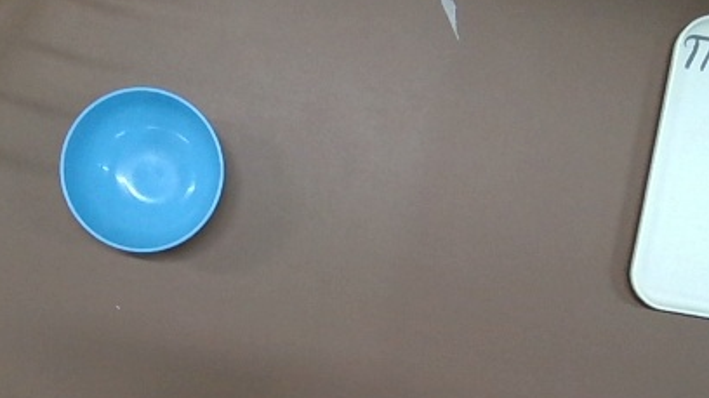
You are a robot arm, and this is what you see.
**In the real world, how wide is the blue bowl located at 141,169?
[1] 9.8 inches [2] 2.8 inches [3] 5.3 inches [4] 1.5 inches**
3

